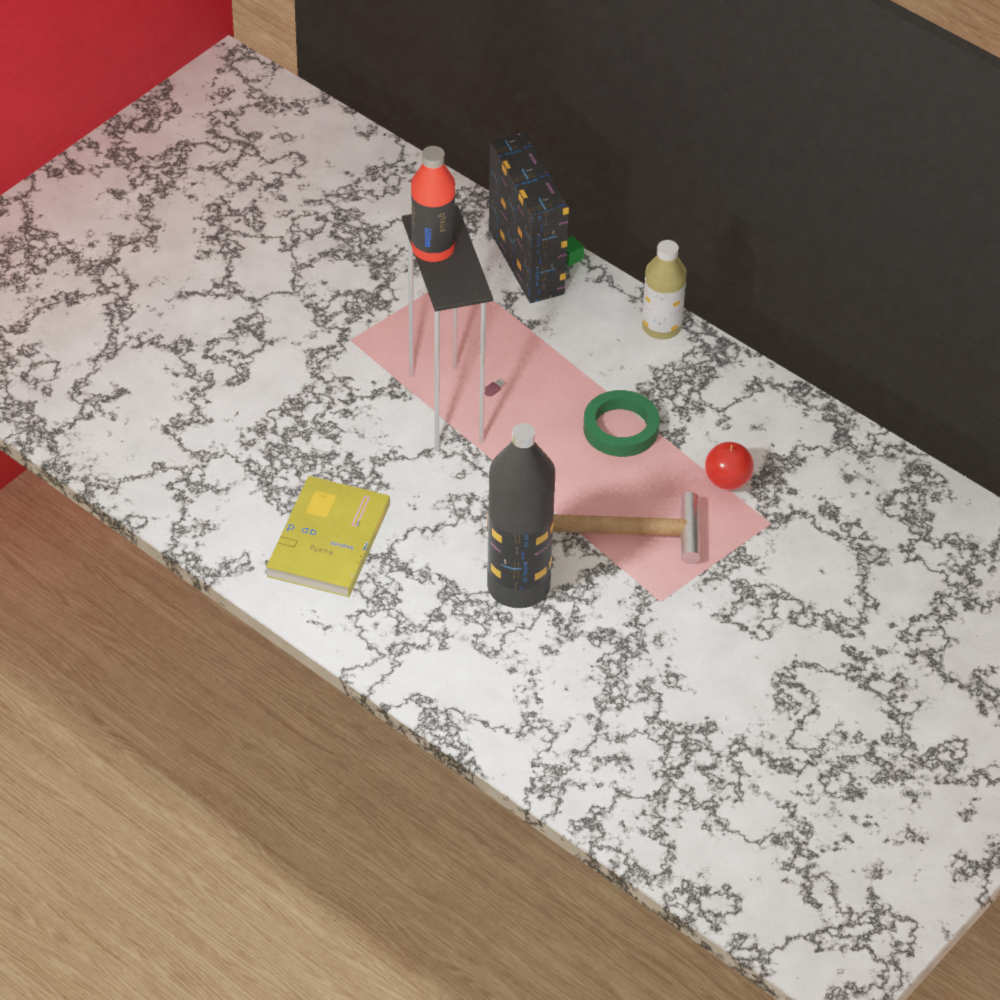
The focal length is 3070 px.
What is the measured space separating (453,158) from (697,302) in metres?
0.512

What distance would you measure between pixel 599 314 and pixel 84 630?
3.345 ft

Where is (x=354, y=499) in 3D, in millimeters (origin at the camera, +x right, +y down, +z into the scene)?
(-204, -1, 4294)

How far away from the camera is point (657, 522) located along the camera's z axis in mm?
4269

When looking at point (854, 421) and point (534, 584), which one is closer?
point (534, 584)

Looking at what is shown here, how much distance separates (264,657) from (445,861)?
0.488 m

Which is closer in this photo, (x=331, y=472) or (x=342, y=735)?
(x=331, y=472)

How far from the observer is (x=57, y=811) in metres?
4.704

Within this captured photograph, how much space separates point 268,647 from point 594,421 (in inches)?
31.89

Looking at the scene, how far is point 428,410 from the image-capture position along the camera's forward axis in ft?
14.558

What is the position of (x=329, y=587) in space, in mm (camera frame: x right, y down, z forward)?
(-234, 120, 4205)

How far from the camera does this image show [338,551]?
4231 mm

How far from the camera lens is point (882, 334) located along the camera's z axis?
15.061 feet

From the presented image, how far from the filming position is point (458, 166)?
16.638 feet

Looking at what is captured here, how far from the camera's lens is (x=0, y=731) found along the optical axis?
4.803 meters

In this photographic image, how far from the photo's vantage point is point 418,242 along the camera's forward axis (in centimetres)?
418.4

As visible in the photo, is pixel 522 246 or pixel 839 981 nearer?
pixel 839 981
